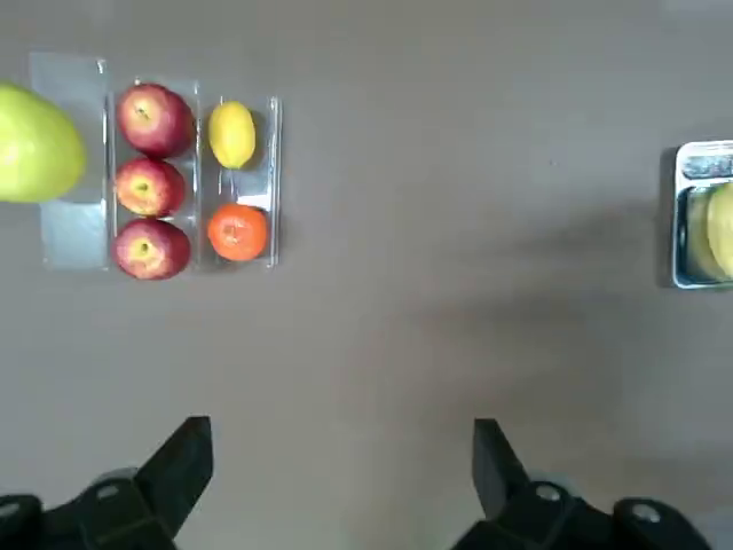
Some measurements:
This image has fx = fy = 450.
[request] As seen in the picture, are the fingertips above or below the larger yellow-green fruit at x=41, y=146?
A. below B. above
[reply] A. below
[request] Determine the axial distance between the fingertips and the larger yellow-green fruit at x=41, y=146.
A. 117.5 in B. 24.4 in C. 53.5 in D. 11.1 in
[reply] D. 11.1 in
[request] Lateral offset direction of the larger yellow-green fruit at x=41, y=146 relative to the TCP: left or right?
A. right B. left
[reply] B. left
